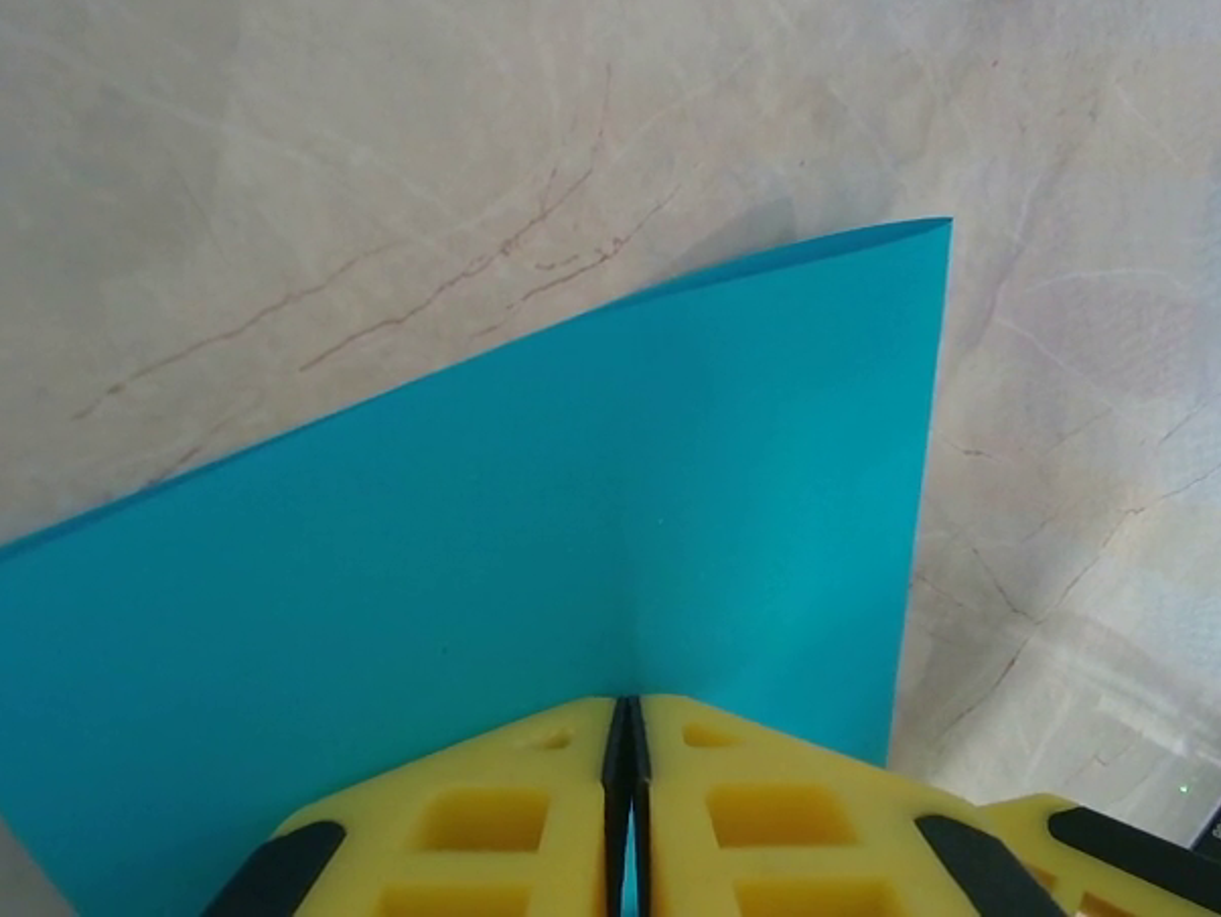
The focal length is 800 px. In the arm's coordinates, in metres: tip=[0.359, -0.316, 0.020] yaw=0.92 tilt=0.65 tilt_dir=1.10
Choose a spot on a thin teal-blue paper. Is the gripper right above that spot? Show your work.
Thin teal-blue paper: pixel (658, 496)
Going straight down, the gripper lands at: (622, 733)
Offset right in the picture ≈ 0.003 m
Offset up in the picture ≈ 0.030 m
Picture right, in the arm's axes = (cos(yaw), sin(yaw)) = (cos(0.92), sin(0.92)) = (0.606, 0.796)
Picture up, in the arm's axes = (-sin(yaw), cos(yaw)) = (-0.796, 0.606)
Move = offset right × picture right + offset up × picture up = 0.003 × (0.606, 0.796) + 0.030 × (-0.796, 0.606) = (-0.022, 0.021) m
New position = tip + move = (0.359, -0.316) + (-0.022, 0.021) = (0.337, -0.295) m
Distance to move = √((-0.022)² + 0.021²) = 0.030 m
Lined up (within 0.02 m)? 0.030 ≥ 0.02, so no
